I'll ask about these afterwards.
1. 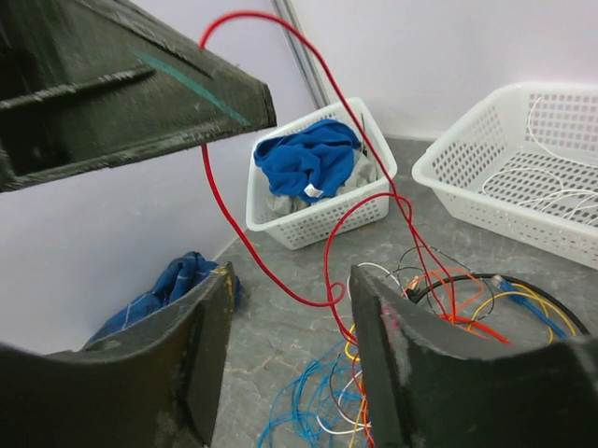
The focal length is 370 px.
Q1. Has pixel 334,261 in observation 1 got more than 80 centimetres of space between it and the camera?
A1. No

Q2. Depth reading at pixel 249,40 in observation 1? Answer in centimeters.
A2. 77.7 centimetres

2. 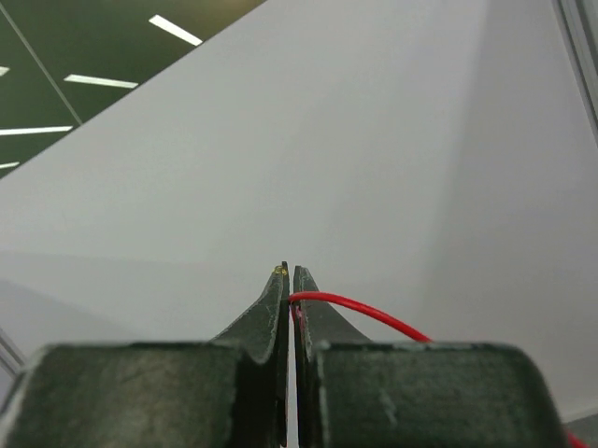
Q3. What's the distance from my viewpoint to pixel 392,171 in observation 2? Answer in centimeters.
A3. 62.1 centimetres

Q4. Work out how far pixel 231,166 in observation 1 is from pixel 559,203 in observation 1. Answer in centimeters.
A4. 61.5 centimetres

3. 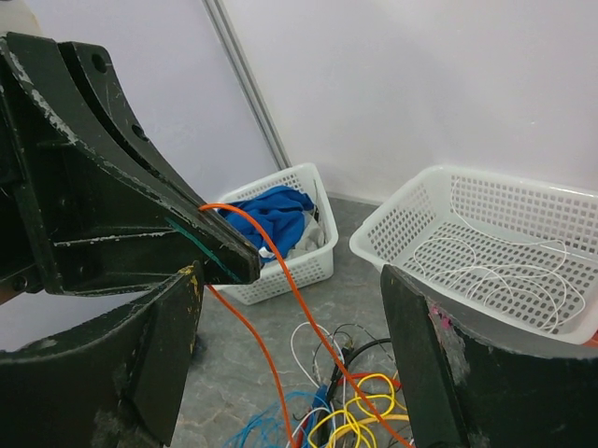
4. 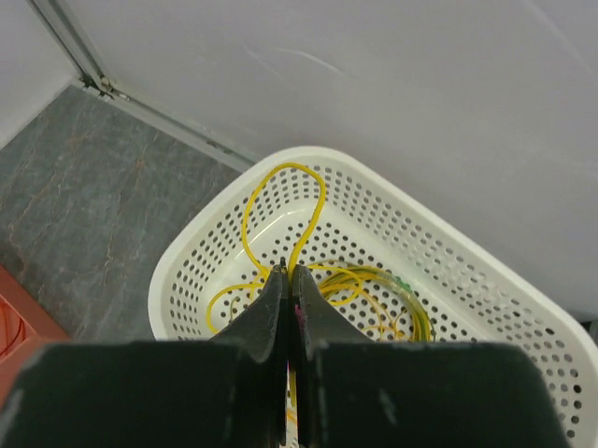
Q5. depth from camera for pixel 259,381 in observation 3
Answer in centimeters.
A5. 59.8 centimetres

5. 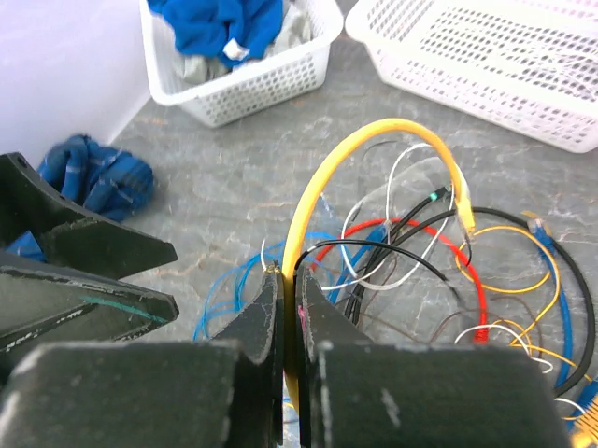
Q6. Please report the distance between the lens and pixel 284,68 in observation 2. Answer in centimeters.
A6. 59.2 centimetres

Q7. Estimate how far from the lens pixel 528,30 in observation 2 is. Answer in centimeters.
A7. 54.2 centimetres

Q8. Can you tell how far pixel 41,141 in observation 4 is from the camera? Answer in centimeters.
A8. 46.6 centimetres

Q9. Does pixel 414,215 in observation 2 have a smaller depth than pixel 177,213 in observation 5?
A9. No

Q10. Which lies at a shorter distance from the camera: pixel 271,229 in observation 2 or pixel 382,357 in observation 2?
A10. Pixel 382,357 in observation 2

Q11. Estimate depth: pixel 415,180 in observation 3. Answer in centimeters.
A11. 68.6 centimetres

